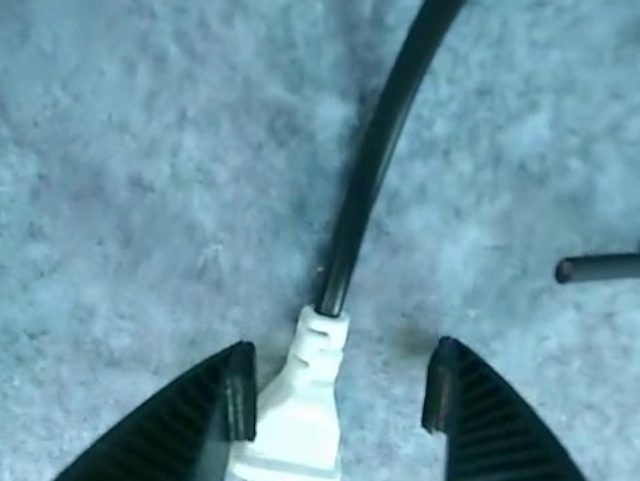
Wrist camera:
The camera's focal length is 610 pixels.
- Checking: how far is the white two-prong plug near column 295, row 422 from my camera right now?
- 12.8 cm
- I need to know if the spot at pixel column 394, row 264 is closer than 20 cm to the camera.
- Yes
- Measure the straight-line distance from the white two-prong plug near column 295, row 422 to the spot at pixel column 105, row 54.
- 8.1 cm
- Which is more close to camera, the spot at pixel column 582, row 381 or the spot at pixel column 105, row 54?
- The spot at pixel column 105, row 54
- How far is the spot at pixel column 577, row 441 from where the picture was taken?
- 13.8 cm
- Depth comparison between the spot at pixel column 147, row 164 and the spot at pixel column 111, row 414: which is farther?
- The spot at pixel column 111, row 414
